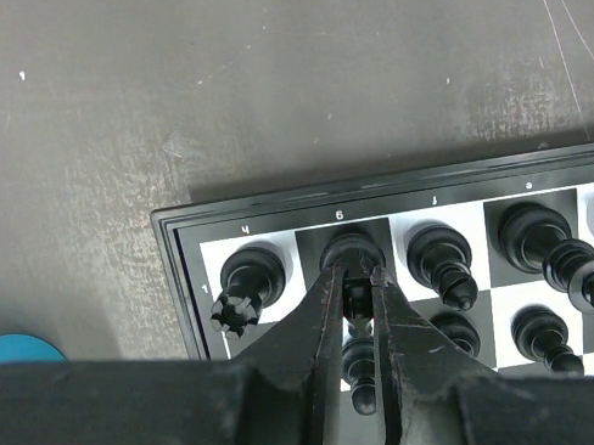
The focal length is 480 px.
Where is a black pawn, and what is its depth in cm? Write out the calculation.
Location: (539, 331)
Endpoints: (523, 354), (567, 335)
Apparent size = sqrt((567 - 523)^2 + (354 - 335)^2) = 48 px
Actual size: about 1.8 cm
Depth = focal length * actual size / apparent size = 480 * 1.8 / 48 = 18.0 cm
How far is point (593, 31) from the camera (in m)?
0.18
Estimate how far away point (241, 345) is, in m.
0.19
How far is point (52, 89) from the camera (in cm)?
18.2
